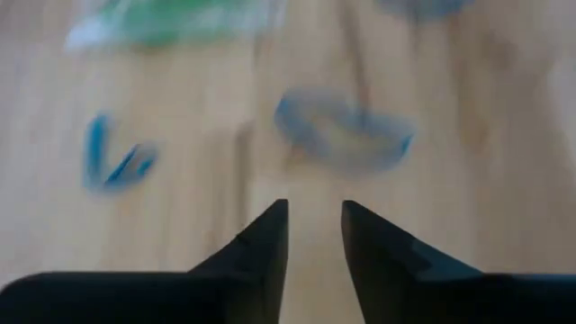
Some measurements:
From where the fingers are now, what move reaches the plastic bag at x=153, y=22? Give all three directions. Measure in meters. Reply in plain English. 0.109 meters to the left, 0.080 meters up and 0.134 meters forward in the hand's frame.
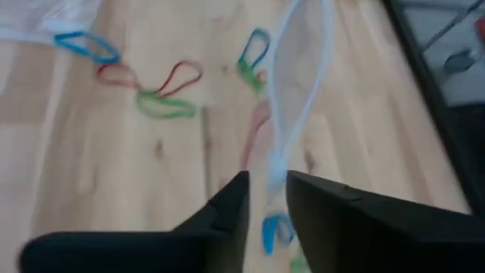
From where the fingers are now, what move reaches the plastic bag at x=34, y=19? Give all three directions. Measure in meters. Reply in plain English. 0.288 meters to the left, 0.090 meters up and 0.260 meters forward in the hand's frame.
